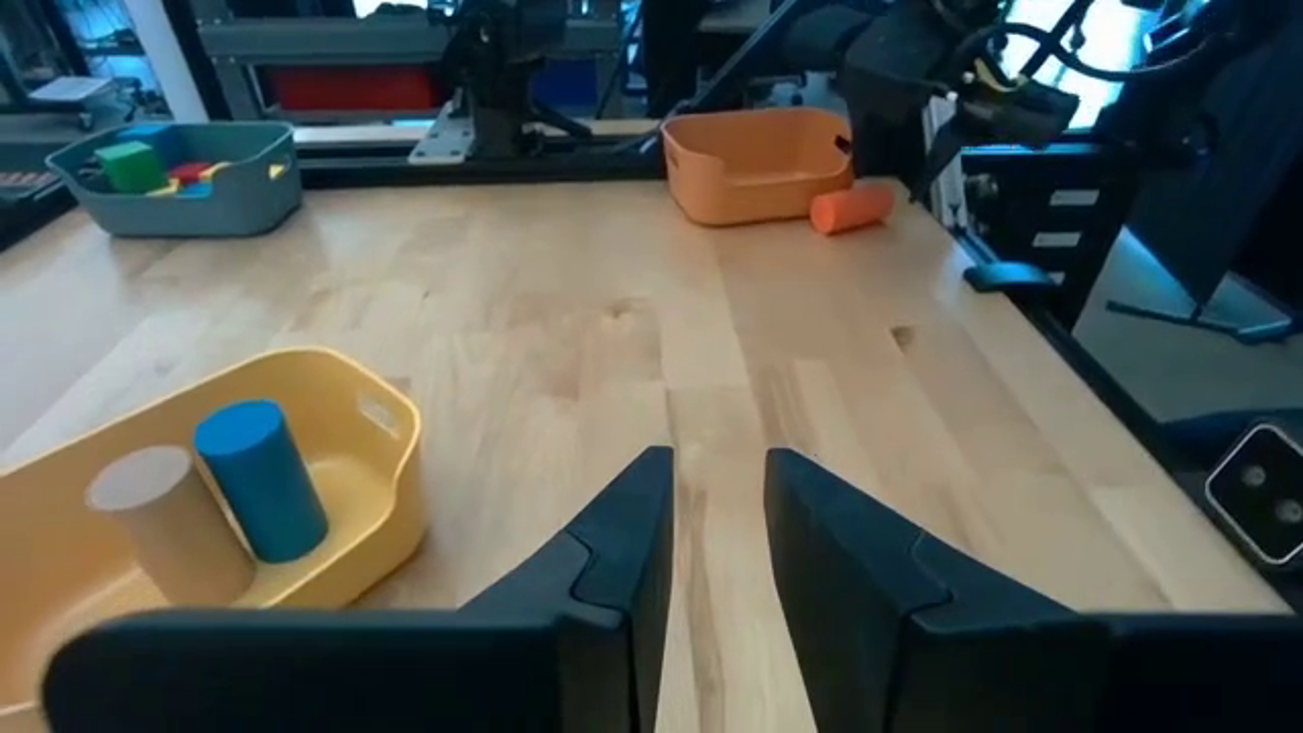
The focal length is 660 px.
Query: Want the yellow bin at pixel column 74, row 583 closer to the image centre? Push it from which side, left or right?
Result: left
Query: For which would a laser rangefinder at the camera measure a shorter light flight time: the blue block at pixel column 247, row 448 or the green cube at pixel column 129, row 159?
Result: the blue block
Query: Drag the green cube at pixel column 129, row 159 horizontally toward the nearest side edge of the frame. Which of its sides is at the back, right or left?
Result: right
